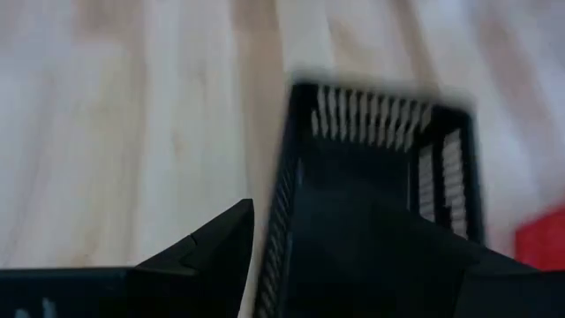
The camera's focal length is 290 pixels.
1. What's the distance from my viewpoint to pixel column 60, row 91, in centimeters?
21.5 cm
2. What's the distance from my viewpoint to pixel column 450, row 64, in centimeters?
24.9 cm
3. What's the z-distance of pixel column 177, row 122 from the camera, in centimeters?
21.3 cm
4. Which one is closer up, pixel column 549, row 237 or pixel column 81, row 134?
pixel column 549, row 237
